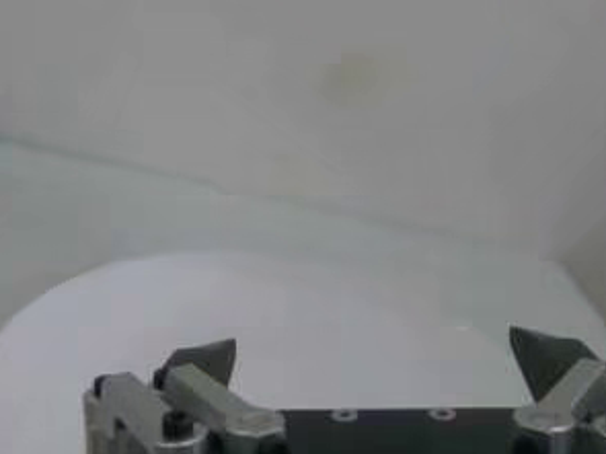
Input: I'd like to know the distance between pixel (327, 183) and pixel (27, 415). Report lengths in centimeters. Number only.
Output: 42.3
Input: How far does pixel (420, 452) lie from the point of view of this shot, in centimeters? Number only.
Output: 14.9
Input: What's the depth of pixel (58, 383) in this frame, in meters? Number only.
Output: 0.355
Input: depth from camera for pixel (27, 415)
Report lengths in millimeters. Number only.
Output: 324
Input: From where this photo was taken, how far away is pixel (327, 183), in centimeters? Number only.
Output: 69.6
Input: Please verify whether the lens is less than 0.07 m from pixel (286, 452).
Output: No
